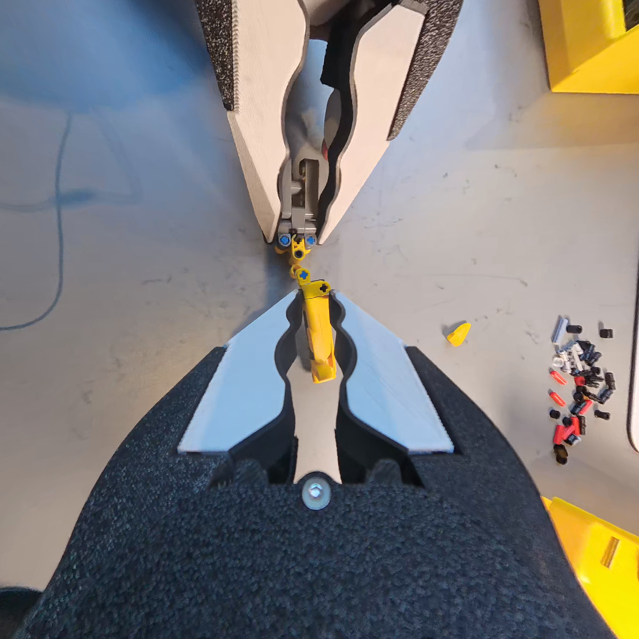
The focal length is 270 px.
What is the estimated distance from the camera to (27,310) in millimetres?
138

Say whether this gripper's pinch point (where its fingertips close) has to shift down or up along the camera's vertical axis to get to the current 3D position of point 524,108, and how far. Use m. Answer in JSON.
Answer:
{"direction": "up", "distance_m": 0.163}

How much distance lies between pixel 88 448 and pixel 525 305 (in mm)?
319

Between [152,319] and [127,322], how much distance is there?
1.3 centimetres

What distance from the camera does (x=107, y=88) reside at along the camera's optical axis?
0.15m

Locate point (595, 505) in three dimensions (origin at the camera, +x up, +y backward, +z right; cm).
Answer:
(-17.0, -24.5, 25.2)

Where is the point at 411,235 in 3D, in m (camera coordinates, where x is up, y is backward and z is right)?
(0.062, -0.198, 0.068)

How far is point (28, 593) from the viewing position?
137 millimetres

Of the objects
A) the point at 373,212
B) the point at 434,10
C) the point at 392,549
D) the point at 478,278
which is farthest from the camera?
the point at 478,278

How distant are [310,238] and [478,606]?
0.15 metres

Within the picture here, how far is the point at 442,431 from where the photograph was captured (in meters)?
0.07

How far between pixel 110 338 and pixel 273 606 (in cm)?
15.7

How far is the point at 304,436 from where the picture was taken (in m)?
0.18

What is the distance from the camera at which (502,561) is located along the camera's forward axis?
0.142 feet

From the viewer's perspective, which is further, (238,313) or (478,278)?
(478,278)

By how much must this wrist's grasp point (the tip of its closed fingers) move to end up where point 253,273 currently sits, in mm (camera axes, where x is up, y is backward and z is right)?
(15, -16, -42)

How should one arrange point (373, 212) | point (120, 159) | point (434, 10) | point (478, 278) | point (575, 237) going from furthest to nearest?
point (575, 237)
point (478, 278)
point (373, 212)
point (120, 159)
point (434, 10)

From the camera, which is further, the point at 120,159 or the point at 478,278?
the point at 478,278

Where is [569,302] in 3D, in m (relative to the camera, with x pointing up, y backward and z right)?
(0.015, -0.238, 0.223)

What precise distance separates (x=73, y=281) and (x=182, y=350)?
0.07 m

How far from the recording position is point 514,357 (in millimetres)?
222

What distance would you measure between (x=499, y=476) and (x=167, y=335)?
16.2 cm

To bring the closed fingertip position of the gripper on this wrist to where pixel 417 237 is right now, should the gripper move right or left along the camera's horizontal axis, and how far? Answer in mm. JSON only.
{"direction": "right", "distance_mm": 73}

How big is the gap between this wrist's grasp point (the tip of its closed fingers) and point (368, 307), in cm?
5.0

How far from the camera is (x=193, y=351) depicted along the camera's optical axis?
0.16 m

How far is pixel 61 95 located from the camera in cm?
14.2

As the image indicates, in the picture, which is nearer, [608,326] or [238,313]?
[238,313]
